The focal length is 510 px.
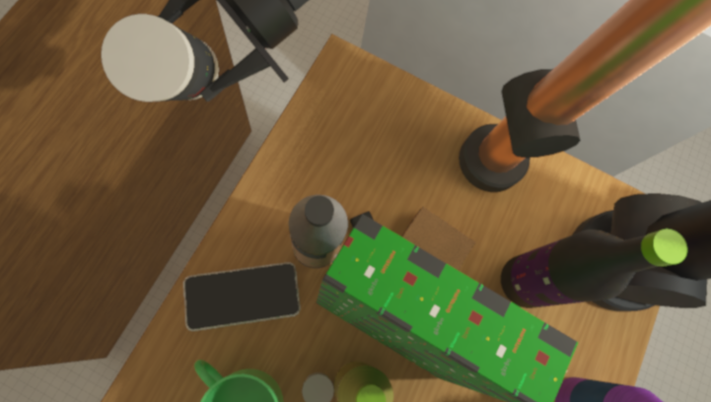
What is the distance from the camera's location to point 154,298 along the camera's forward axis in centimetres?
136.0

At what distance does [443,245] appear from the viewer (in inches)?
27.08

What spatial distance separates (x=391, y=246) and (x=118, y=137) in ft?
2.050

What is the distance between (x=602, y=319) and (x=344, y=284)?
0.504 metres

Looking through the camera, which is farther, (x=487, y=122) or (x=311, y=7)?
(x=311, y=7)

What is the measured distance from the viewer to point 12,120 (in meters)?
0.599

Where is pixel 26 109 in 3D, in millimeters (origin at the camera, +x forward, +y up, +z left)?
(611, 111, 400)

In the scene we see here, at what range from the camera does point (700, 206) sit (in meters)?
0.550

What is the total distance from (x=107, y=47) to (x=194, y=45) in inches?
2.37

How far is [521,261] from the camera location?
66.8 centimetres

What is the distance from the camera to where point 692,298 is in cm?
59.6

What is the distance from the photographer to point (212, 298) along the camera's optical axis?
2.217 feet

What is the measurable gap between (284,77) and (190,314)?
15.08 inches

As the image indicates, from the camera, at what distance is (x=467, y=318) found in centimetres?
38.8

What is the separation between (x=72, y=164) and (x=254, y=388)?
1.406 feet

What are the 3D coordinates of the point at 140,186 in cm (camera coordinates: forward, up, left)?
(100.2, 2.9, 42.6)

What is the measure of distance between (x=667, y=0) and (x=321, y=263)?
46.0cm

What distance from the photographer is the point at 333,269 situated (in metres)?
0.389

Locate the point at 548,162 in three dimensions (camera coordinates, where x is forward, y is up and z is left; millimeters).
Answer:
(780, 60, -298)
